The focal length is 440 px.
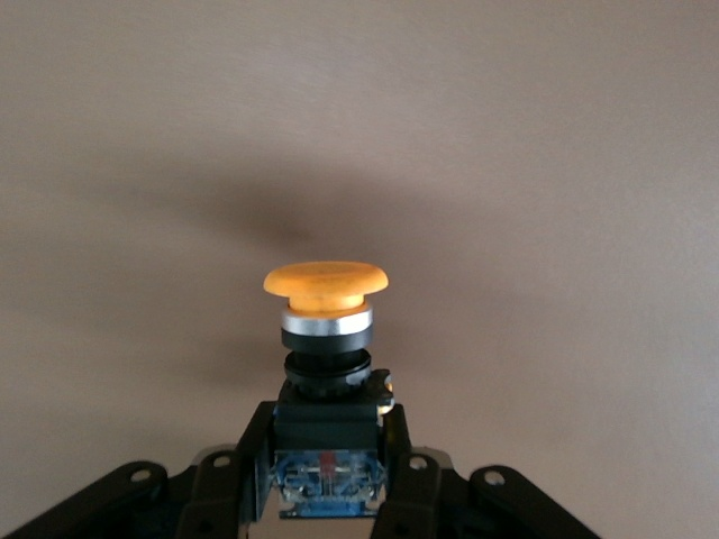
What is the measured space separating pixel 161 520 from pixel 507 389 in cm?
21.6

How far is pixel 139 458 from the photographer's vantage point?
0.26m

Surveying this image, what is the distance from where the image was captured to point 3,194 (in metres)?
0.21

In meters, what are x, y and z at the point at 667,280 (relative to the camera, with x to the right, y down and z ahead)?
(0.184, 0.005, 0.259)

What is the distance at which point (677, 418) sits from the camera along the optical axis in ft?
0.94

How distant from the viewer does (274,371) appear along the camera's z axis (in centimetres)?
25.2

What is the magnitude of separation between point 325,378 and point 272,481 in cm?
3.8

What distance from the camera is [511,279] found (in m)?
0.25

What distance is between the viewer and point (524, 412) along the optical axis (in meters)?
0.28

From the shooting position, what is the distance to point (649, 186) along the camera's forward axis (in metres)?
0.24

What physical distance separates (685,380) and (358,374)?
254mm

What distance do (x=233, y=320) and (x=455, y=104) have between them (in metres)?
0.17

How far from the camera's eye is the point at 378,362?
0.26m

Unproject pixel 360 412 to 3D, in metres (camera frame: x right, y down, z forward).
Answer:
(-0.001, 0.045, 0.137)

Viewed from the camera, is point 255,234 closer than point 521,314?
Yes

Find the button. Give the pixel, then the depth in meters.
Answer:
(326, 338), 0.138 meters

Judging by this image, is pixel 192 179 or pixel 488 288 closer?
pixel 192 179

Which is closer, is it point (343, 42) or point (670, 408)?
point (343, 42)
